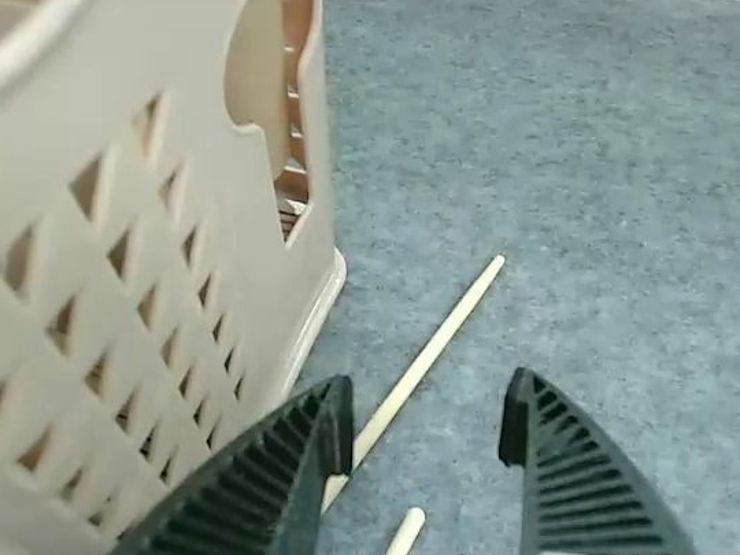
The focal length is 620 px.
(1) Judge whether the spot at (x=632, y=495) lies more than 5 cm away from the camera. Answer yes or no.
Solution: yes
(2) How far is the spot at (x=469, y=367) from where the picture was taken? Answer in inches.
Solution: 8.5
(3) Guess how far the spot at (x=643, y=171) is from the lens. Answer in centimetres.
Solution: 28.0
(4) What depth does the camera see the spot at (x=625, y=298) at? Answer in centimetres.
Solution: 23.4
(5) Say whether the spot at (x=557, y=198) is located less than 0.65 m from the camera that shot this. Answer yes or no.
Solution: yes
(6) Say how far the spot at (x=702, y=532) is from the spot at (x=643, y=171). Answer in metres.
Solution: 0.160
